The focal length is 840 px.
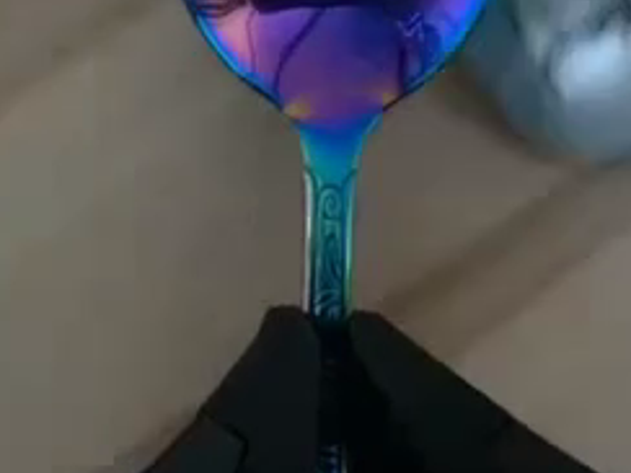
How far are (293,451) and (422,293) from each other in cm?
5.8

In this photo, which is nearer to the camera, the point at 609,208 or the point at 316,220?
the point at 316,220

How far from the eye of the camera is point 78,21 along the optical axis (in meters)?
0.120

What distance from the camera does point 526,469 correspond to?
0.067 m

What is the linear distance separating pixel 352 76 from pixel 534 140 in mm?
41

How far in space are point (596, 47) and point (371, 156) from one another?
0.036 m

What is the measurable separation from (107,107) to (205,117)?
0.048 feet

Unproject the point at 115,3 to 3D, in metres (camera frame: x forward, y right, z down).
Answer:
(0.121, -0.030, -0.034)

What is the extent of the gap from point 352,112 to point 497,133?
0.116 feet

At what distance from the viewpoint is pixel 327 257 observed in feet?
0.335

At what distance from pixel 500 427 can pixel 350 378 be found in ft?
0.069

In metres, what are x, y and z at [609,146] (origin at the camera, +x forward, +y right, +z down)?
(0.125, 0.043, -0.013)

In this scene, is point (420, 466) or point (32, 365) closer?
point (420, 466)

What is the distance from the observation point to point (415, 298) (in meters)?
0.124

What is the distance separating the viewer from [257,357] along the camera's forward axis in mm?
90

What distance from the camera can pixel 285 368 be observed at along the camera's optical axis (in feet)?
0.285

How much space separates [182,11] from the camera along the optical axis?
0.398 ft

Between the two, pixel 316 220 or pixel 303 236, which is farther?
pixel 303 236

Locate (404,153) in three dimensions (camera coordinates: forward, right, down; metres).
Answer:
(0.124, 0.013, -0.012)

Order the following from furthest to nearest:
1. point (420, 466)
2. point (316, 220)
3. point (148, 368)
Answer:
point (148, 368)
point (316, 220)
point (420, 466)

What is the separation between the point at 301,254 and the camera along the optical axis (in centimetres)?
12.3

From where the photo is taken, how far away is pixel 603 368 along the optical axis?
126mm

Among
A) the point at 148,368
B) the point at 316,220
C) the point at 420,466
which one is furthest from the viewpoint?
the point at 148,368
